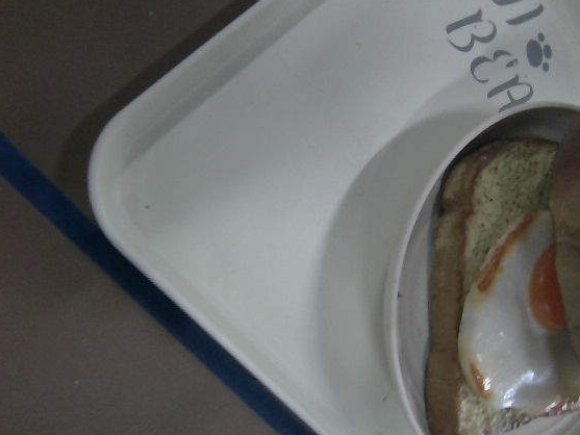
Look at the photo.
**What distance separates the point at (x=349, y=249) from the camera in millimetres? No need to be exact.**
215 mm

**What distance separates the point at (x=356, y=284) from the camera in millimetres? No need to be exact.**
217 mm

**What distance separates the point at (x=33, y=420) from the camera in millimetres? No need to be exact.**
173 mm

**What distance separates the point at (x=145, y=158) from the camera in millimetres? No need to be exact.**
178 mm

